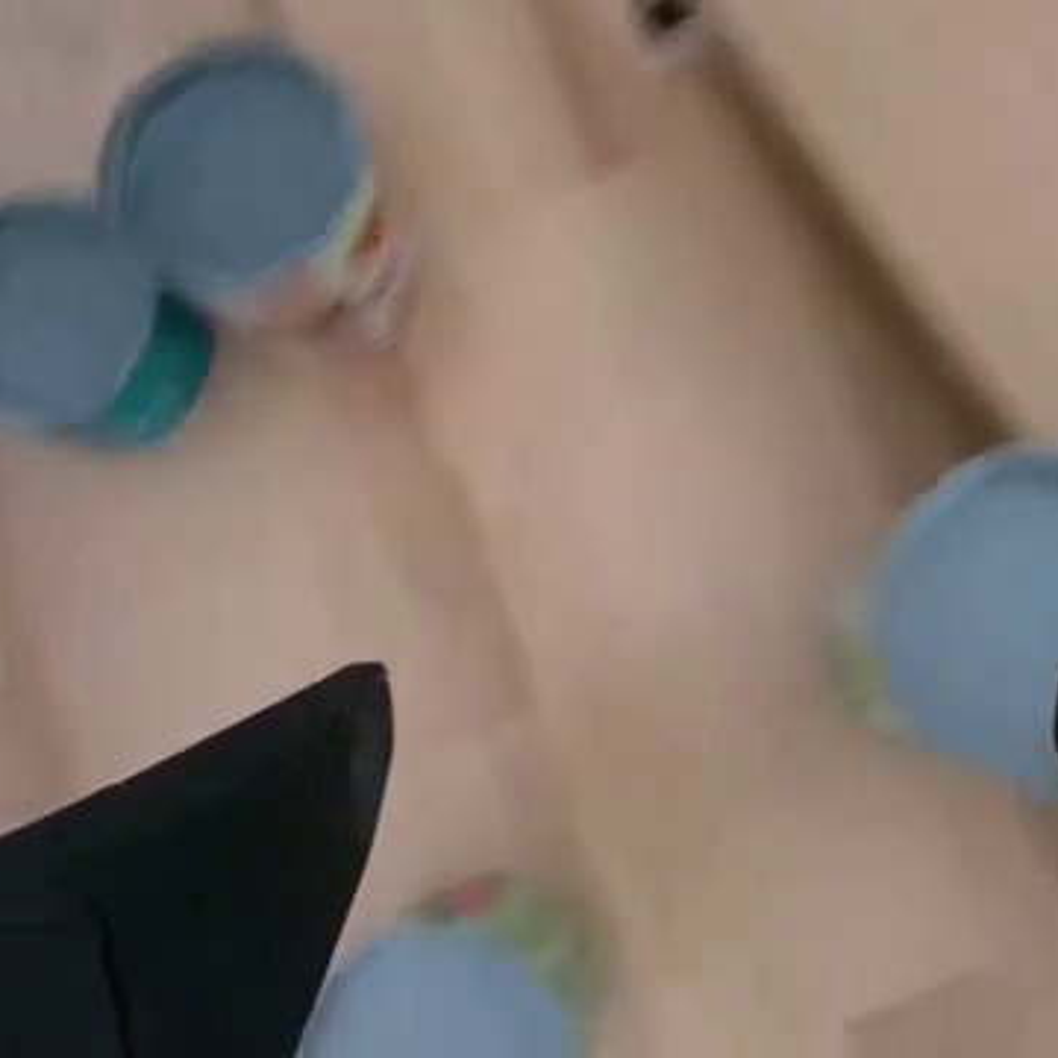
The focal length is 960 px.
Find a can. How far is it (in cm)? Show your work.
Location: (239, 189)
Opposite edges: (185, 293), (358, 120)
Size in the image = sqrt((358 - 185)^2 + (293 - 120)^2) = 245 px
True size ≈ 5.8 cm
Depth = focal length * true size / size in the image = 960 * 5.8 / 245 = 22.7 cm
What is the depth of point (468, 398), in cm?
27.4
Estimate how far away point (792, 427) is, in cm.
27.1
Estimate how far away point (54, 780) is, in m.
0.260
